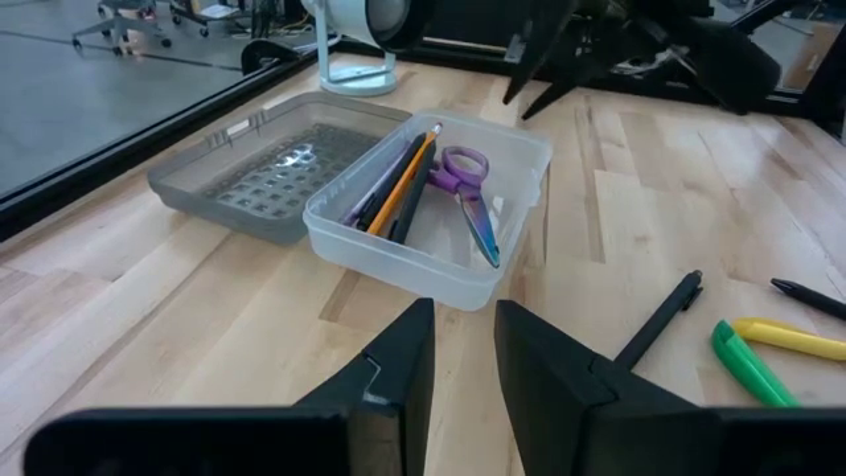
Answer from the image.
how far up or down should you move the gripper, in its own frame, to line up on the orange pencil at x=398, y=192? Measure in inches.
The up/down offset of the orange pencil at x=398, y=192 from the tool axis, in the end effector's frame, is 1 inch down.
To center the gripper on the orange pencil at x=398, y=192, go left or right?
Horizontally, the orange pencil at x=398, y=192 is offset from the gripper to the left.
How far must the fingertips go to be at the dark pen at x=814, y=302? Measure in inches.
The dark pen at x=814, y=302 lies roughly 12 inches from the fingertips.
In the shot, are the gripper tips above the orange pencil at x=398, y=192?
No.
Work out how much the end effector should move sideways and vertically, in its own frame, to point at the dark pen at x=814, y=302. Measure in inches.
The in-plane displacement from the gripper axis to the dark pen at x=814, y=302 amounts to 10 inches to the right and 3 inches down.
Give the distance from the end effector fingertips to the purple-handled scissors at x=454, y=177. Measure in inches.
Distance from the fingertips to the purple-handled scissors at x=454, y=177: 10 inches.
